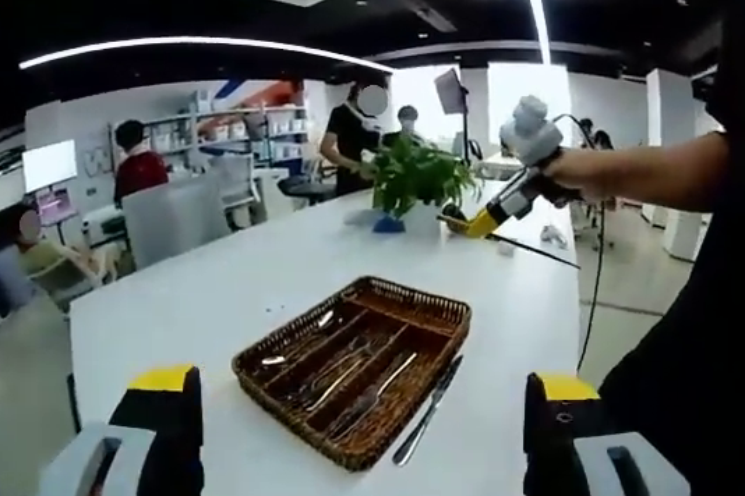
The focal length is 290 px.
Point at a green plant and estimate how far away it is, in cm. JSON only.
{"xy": [413, 170], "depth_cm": 88.2}
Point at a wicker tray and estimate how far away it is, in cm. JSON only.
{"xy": [382, 322], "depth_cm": 51.0}
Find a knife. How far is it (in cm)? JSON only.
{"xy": [401, 456], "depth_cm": 27.6}
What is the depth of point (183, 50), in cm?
347.7
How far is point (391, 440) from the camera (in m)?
0.294
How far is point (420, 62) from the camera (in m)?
4.910
